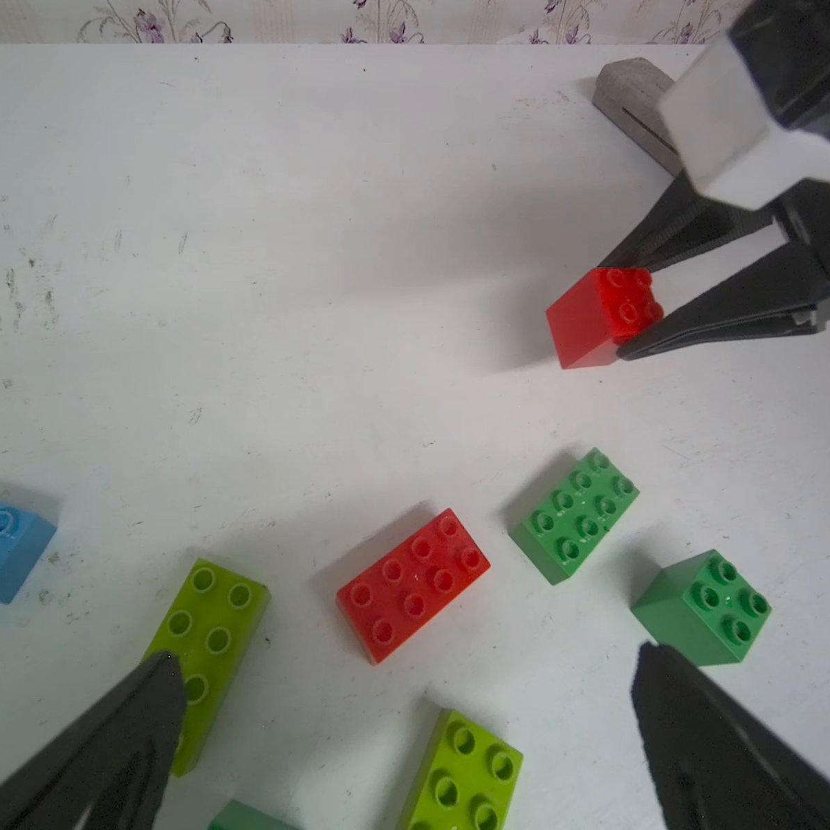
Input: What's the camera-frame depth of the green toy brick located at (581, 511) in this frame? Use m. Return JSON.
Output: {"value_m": 0.231}
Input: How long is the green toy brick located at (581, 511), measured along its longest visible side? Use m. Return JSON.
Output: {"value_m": 0.064}
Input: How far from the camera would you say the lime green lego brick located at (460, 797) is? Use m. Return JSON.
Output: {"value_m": 0.167}
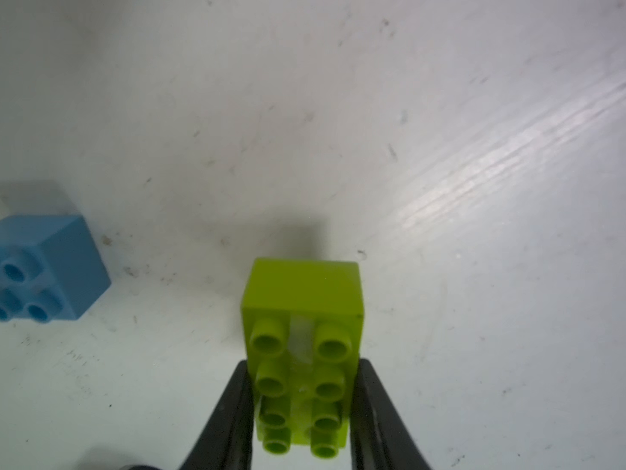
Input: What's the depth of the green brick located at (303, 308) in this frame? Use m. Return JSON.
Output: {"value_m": 0.070}
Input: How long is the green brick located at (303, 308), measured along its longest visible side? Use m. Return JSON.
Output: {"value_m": 0.057}
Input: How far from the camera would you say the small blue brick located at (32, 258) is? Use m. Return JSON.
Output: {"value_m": 0.094}
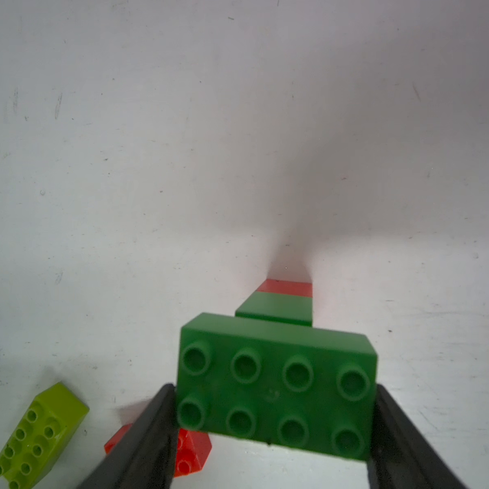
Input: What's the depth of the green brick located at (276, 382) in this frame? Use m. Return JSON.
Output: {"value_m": 0.082}
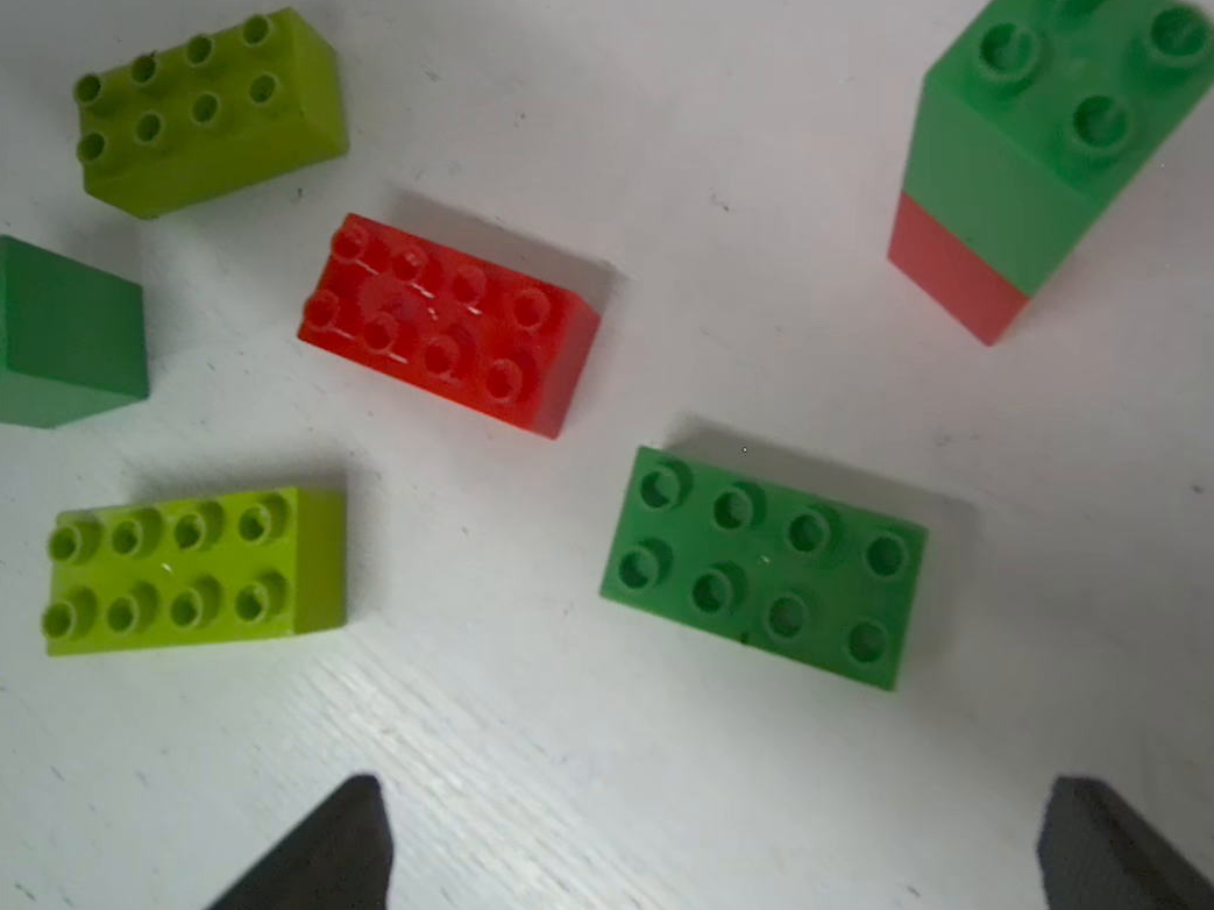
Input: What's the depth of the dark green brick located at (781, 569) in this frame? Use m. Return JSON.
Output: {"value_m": 0.162}
